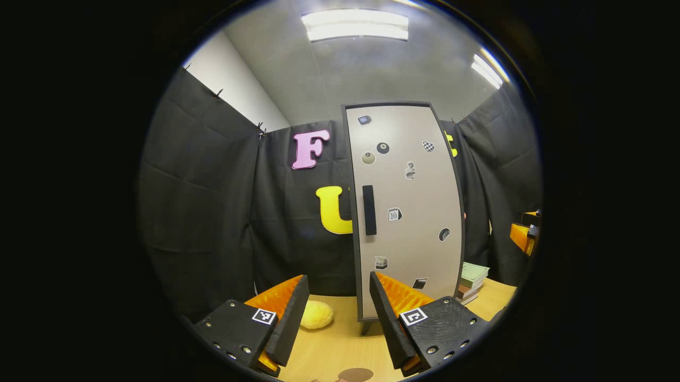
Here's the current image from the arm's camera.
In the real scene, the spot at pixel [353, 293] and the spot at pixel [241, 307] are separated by 88.7 centimetres, point to point.
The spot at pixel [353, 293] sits 76.5 centimetres from the camera.
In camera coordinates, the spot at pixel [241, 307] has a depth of 6.6 centimetres.
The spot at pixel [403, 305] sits 8.2 centimetres from the camera.
